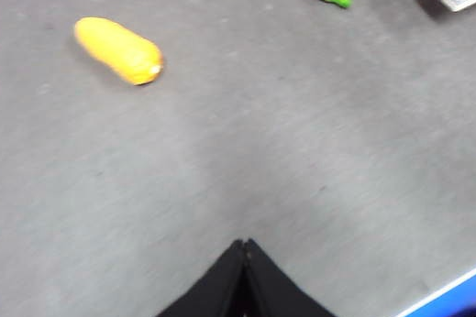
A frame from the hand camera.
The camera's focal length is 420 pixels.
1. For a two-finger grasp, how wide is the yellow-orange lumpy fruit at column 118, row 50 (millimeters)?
About 47 mm.
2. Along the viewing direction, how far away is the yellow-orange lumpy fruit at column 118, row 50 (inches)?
That's 17.9 in.
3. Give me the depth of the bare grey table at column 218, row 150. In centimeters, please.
Roughly 42.4 cm from the viewpoint.
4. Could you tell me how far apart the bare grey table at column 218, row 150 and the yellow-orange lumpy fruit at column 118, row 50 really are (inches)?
Roughly 6.3 in in a straight line.
